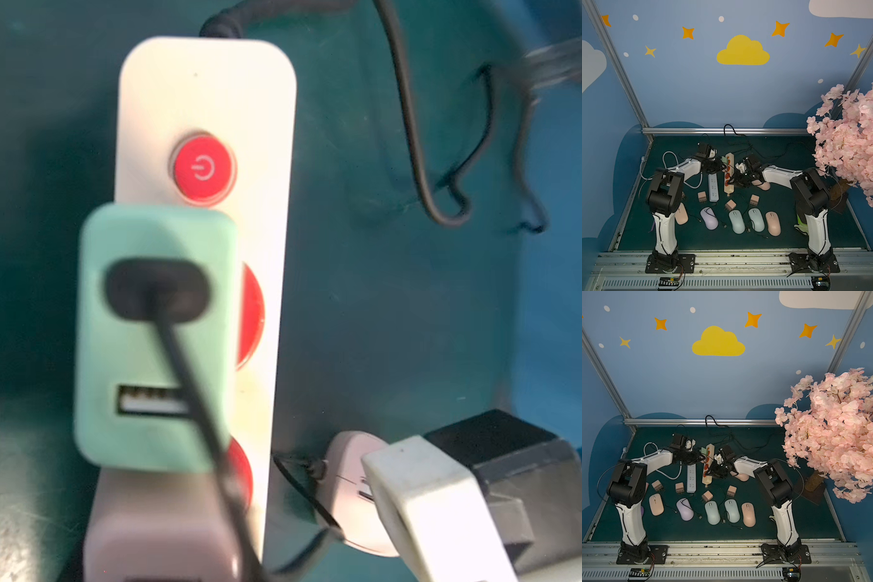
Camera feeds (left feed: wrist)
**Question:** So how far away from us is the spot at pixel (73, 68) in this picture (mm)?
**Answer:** 120 mm.

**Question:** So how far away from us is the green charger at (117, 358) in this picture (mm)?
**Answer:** 65 mm.

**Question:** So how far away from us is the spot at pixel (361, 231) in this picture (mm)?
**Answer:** 286 mm.

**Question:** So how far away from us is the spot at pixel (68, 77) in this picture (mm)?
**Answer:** 118 mm.

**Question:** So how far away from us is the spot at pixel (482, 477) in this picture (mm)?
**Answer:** 132 mm.

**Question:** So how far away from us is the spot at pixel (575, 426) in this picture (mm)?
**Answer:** 663 mm.

